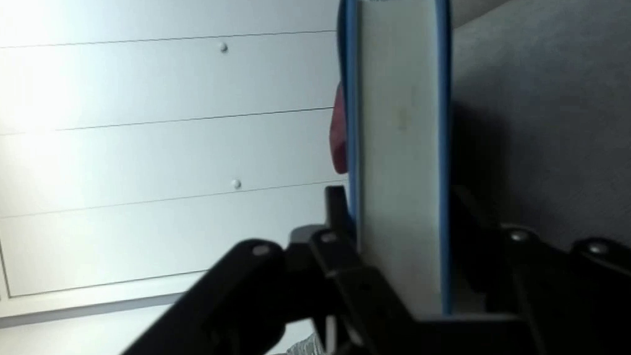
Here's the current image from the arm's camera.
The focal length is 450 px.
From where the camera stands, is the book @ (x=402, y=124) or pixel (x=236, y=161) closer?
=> the book @ (x=402, y=124)
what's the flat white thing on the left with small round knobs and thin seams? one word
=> Cabinet
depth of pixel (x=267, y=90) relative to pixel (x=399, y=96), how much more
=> approximately 7.0 feet
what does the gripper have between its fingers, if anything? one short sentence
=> It's holding what looks like a thick book with blue covers and off-white page edges.
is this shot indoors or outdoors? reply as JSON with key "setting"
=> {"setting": "indoors"}
